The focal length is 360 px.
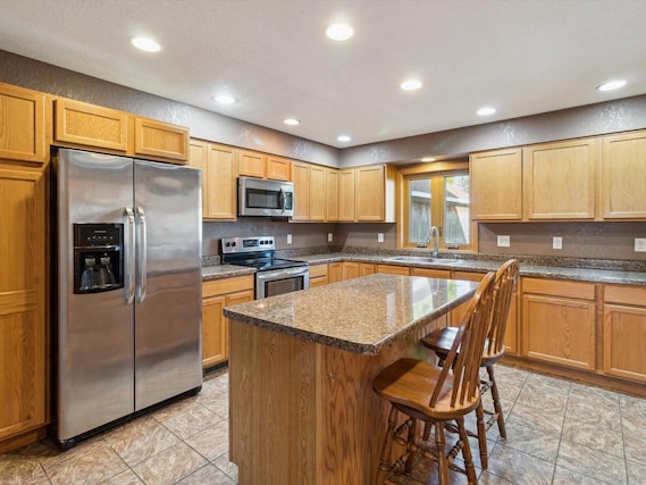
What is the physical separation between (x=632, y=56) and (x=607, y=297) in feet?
5.68

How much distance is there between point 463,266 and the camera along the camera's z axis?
3592mm

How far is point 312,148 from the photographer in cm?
466

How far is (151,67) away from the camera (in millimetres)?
2496

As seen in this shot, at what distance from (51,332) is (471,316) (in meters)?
2.41

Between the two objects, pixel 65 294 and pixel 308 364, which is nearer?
pixel 308 364

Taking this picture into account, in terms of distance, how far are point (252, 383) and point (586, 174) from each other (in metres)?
3.37

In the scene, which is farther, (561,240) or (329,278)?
(329,278)

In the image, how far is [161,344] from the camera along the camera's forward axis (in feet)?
8.22

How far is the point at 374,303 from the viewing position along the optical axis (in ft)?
6.03

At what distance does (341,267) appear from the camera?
455 cm

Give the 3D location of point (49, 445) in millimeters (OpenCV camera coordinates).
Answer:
(-1659, 1232, 2150)

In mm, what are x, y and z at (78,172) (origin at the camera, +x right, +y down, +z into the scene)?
(-1438, -414, 2092)

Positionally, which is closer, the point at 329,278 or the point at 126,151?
the point at 126,151

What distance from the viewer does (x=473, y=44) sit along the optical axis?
2.17 metres

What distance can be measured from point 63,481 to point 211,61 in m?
2.59

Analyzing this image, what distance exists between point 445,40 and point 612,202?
2.20 m

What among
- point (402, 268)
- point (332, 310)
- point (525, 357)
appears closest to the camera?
point (332, 310)

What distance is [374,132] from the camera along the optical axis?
13.8 feet

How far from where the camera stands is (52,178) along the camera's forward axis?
2221 mm

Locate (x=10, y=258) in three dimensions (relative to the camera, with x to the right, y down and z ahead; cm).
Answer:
(-180, 9, 204)

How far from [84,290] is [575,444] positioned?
10.1 feet

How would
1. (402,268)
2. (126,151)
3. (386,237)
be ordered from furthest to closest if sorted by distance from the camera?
(386,237)
(402,268)
(126,151)
